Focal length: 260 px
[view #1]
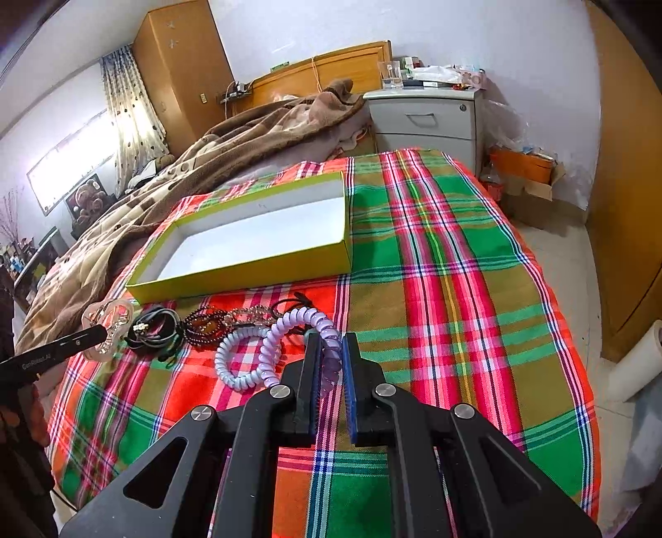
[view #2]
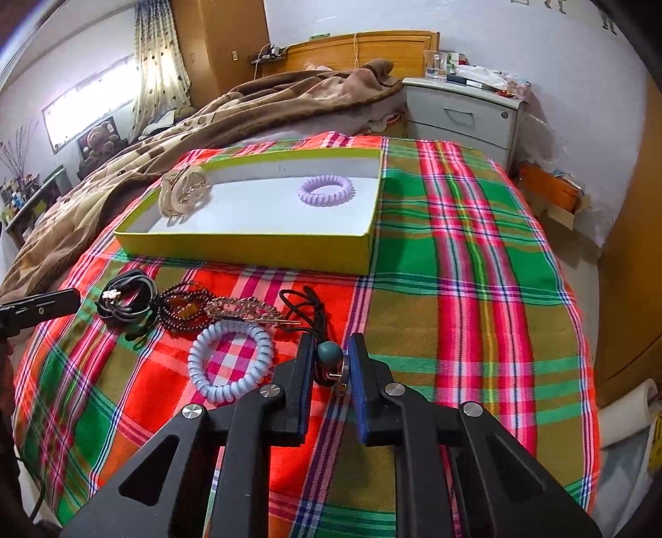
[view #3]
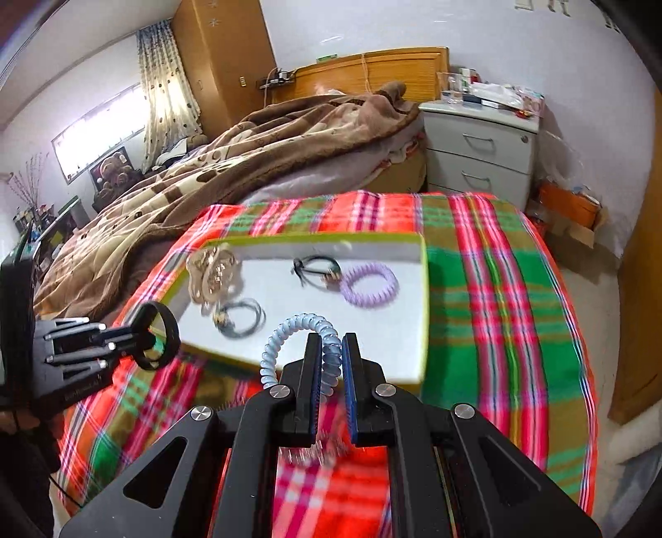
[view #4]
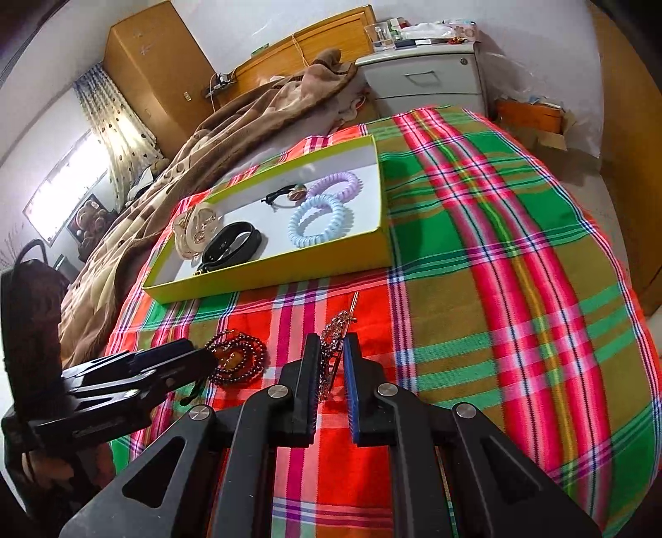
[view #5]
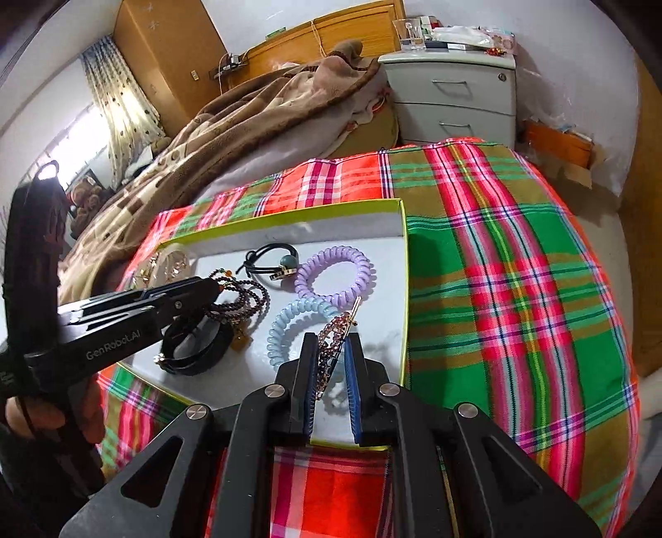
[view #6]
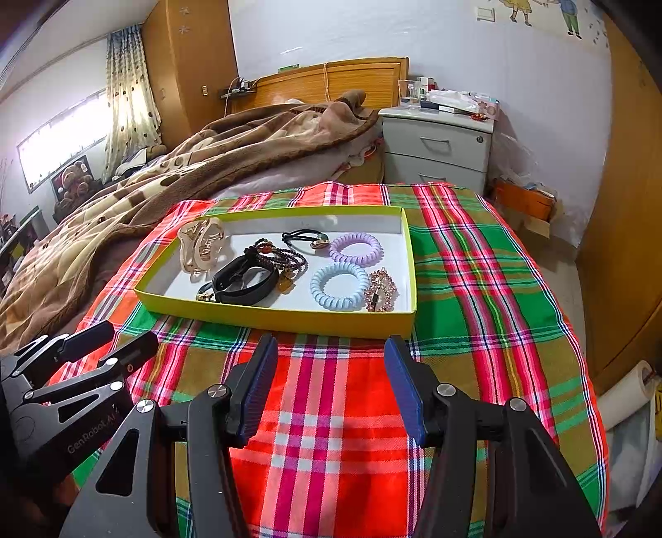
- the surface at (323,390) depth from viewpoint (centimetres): 16
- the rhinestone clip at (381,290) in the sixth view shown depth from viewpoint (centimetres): 22
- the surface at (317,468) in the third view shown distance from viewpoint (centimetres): 14
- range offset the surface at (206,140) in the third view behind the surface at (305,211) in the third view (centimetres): 161
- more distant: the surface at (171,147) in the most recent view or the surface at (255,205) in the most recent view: surface at (171,147) in the most recent view
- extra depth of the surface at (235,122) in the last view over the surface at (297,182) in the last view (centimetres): 54
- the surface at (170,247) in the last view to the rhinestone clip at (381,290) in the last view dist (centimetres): 26
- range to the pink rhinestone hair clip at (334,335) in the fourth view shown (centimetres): 13
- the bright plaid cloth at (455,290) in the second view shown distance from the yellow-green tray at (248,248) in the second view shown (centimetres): 14
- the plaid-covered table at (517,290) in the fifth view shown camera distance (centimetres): 13
